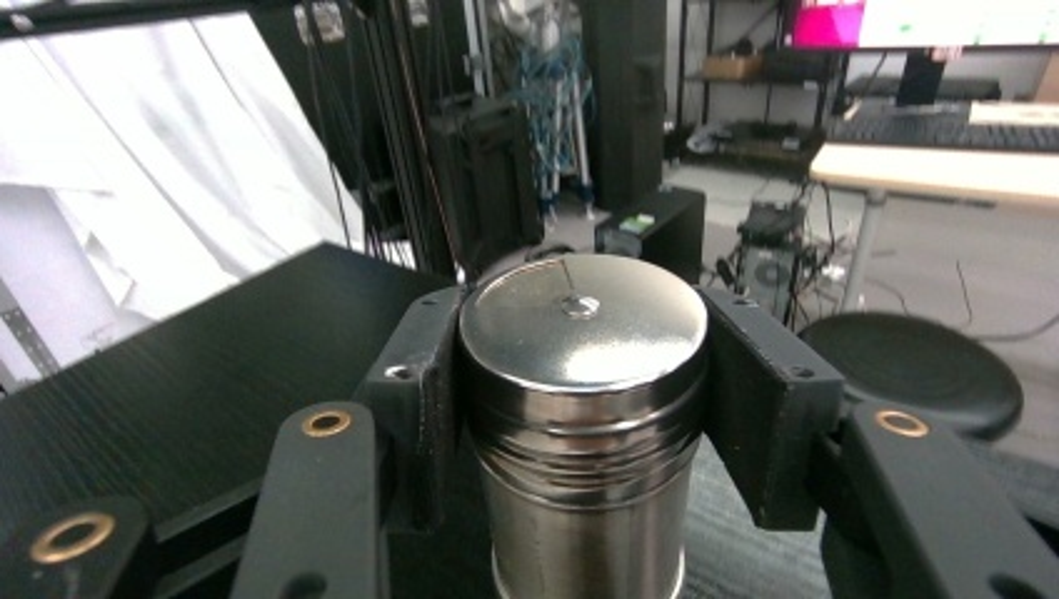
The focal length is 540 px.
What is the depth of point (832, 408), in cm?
6.9
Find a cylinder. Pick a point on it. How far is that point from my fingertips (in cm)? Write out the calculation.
Where the fingertips would meet: at (572, 329), depth ≈ 11.2 cm
Cylinder: at (583, 328), depth ≈ 7.7 cm
Forward = object depth − fingertip depth = 7.7 − 11.2 = -3.5 cm
Right of the fingertips ≈ -0.1 cm
Down from the fingertips ≈ -0.2 cm
Straight-line distance = √(forward² + right² + down²) = √((-3.5)² + (-0.1)² + (-0.2)²) = 3.5 cm
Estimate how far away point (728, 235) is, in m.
2.233
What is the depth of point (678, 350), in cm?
7.3
